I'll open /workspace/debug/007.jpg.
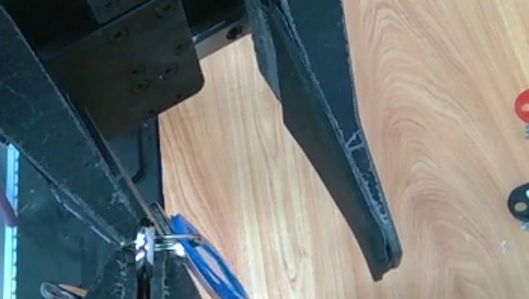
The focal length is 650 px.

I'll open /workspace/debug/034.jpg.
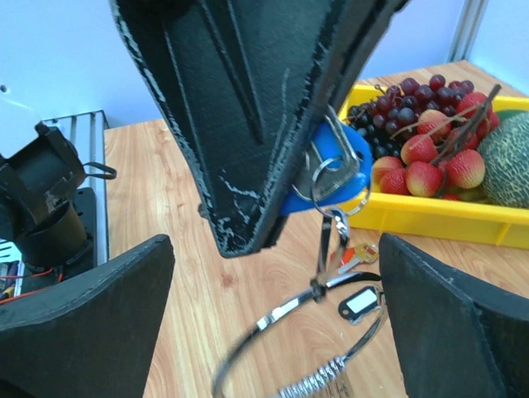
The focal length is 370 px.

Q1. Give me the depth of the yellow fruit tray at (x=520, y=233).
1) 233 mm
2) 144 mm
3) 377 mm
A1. 3

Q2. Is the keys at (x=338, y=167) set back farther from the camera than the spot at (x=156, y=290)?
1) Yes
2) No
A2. 2

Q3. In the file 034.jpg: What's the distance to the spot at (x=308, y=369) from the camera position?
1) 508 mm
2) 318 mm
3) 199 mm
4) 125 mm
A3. 2

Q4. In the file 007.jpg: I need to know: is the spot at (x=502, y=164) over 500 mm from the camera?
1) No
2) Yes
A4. 1

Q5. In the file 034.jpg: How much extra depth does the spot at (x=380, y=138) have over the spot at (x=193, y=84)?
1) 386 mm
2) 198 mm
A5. 1

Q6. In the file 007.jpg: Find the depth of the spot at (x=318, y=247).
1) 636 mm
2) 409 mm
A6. 2

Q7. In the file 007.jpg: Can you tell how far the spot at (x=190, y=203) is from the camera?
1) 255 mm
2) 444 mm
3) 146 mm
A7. 2

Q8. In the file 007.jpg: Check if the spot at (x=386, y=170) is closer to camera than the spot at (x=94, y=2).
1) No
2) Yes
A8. 1

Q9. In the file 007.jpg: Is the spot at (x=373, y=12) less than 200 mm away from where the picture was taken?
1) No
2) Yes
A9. 1

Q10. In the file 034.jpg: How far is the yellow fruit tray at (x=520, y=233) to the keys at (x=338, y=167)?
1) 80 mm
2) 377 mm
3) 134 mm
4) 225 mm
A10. 2

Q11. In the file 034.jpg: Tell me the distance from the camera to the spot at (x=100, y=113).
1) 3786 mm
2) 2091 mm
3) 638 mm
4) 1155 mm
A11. 3

